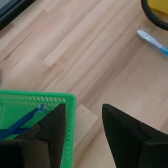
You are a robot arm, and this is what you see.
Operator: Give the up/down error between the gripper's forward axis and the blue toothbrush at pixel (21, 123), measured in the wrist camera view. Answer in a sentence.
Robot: Nudge it 90 millimetres down.
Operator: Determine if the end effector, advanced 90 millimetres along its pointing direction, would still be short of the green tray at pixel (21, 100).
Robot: Yes
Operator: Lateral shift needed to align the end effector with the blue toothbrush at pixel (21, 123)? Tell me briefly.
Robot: Close to 93 millimetres left.
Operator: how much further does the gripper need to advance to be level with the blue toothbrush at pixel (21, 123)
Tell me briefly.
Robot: Approx. 116 millimetres.
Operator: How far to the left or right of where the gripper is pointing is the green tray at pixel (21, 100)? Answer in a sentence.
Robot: It's 95 millimetres left.
